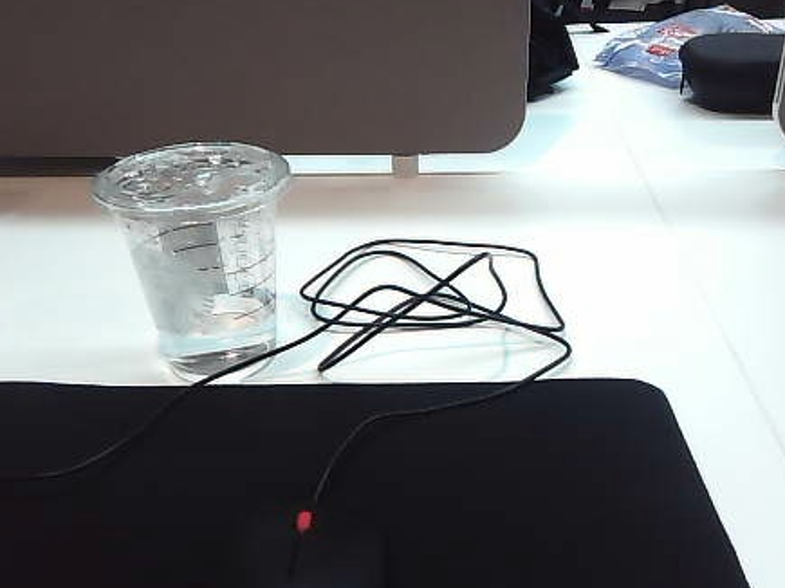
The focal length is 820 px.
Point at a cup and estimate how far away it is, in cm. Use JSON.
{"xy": [192, 204], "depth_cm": 37.1}
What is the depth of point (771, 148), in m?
0.73
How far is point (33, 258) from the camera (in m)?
0.58
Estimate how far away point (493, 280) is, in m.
0.53
